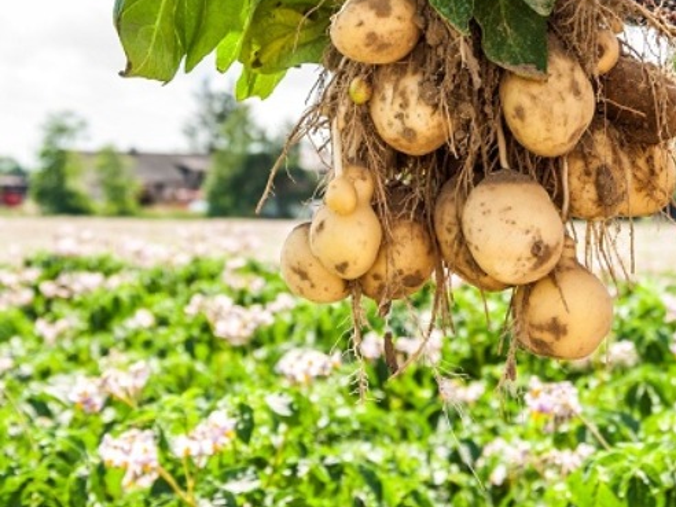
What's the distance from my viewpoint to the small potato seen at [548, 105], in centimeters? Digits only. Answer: 95.5
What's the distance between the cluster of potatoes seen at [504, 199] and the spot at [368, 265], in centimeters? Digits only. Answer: 7.8
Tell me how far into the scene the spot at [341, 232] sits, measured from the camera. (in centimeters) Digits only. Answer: 96.0
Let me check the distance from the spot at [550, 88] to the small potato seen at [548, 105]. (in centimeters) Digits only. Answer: 0.8
